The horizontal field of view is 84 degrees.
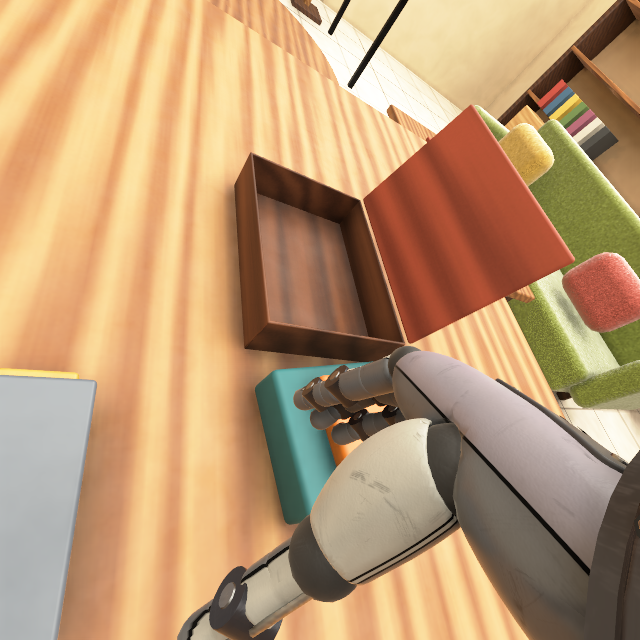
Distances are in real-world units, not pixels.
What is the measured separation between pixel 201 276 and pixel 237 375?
102 mm

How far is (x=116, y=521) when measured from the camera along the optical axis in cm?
20.9

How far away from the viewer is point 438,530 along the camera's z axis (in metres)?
0.071

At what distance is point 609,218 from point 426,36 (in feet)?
13.674

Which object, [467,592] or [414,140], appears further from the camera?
[414,140]

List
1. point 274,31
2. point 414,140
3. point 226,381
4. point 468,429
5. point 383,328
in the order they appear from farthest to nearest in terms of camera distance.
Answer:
point 274,31, point 414,140, point 383,328, point 226,381, point 468,429

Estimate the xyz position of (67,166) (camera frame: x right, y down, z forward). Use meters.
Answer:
(-0.223, -0.136, 0.310)

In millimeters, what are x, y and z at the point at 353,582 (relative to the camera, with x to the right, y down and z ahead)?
(7, 58, 77)

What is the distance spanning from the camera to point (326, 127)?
65.3 centimetres

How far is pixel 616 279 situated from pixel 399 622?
88.06 inches

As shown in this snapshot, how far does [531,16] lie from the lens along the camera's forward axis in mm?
4842

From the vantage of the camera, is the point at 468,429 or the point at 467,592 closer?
the point at 468,429

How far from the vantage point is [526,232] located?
306mm

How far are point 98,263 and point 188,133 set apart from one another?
231mm

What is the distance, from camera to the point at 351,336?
330 mm

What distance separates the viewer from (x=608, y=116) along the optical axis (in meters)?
3.673

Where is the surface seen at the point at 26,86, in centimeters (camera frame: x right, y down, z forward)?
(-27.5, -21.9, 32.9)

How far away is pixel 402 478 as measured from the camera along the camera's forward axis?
0.237 feet

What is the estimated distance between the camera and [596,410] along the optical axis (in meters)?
2.697

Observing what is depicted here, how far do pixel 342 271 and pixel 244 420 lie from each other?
0.239 metres

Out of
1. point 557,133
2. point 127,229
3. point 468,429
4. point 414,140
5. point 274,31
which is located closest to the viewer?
point 468,429

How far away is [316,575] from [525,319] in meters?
2.294

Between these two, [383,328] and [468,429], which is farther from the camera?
[383,328]
